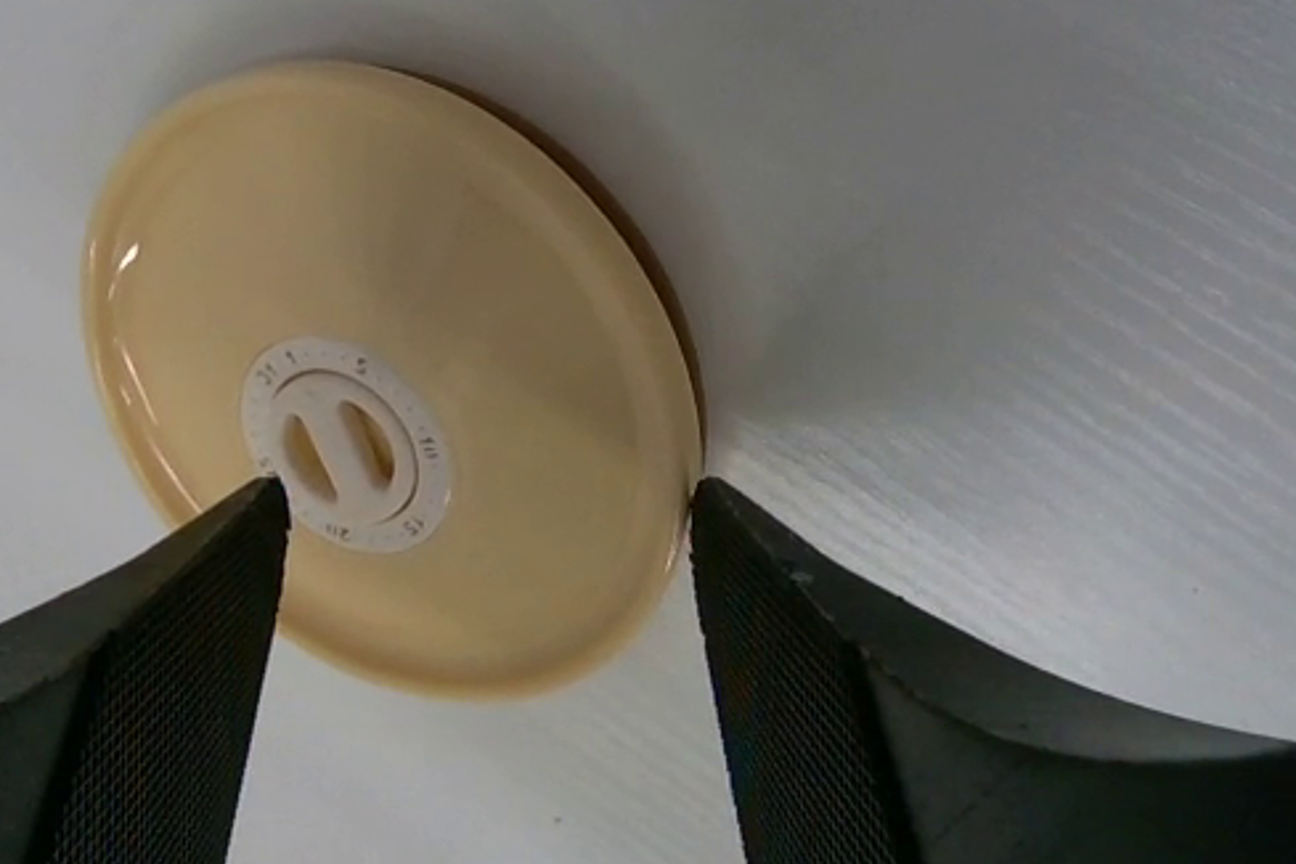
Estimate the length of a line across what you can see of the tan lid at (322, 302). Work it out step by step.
Real size ≈ 11.4 cm
Opposite edges: (145, 129), (644, 617)
Apparent size = √((644 - 145)² + (617 - 129)²) = 698 px
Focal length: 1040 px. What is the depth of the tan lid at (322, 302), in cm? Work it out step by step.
Distance = focal length · real size / apparent size = 1040 · 11.4 / 698 = 17.0 cm
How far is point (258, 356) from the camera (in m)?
0.19
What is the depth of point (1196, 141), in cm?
11.6
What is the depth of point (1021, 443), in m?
0.14
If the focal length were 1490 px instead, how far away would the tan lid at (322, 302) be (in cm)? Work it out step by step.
Distance = focal length · real size / apparent size = 1490 · 11.4 / 698 = 24.3 cm
